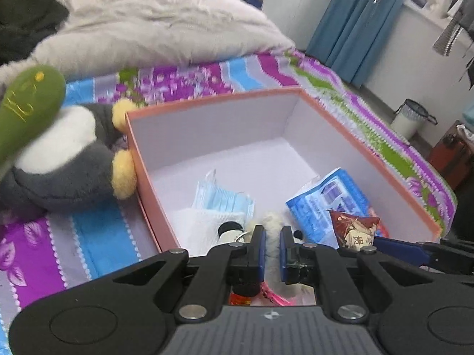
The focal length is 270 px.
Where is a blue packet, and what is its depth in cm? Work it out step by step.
Pixel: (327, 198)
Edge pixels: (301, 231), (362, 191)
Size in pixels = sqrt((362 - 301)**2 + (231 - 191)**2) = 73 px
Real size ~ 10.4 cm
Depth = focal length * real size / size in pixels = 270 * 10.4 / 73 = 38.5 cm
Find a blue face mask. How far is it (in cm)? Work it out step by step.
Pixel: (223, 197)
Edge pixels: (196, 187), (252, 199)
Size in pixels = sqrt((252 - 196)**2 + (199 - 187)**2) = 57 px
Real size ~ 8.4 cm
Depth = focal length * real size / size in pixels = 270 * 8.4 / 57 = 39.8 cm
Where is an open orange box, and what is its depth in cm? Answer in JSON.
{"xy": [216, 102], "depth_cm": 38.0}
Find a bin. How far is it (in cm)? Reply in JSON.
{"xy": [410, 120], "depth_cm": 183.4}
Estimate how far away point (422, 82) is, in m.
1.864
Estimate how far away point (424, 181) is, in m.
0.605
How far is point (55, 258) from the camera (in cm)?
24.7
